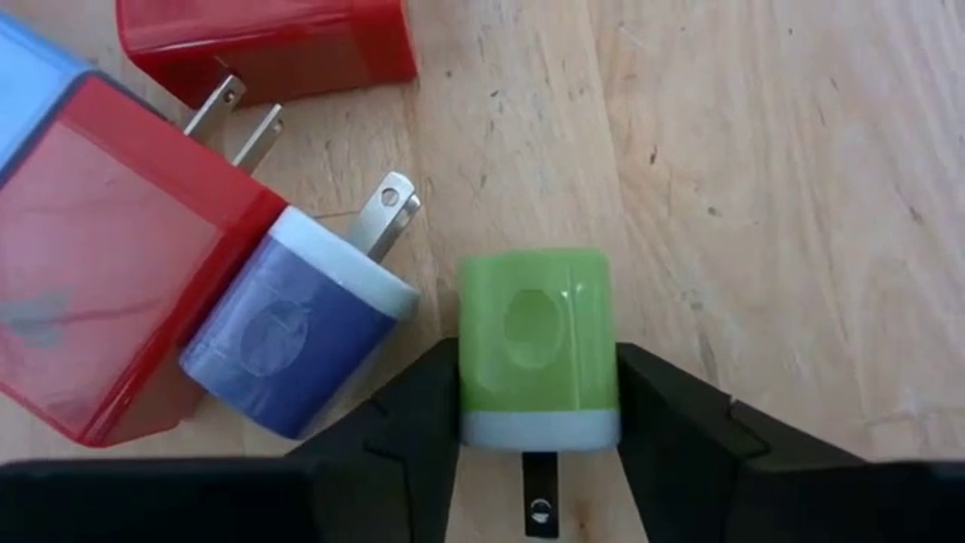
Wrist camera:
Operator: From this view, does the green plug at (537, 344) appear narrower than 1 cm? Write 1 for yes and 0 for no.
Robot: 0
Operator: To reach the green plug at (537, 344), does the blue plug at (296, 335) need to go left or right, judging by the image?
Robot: right
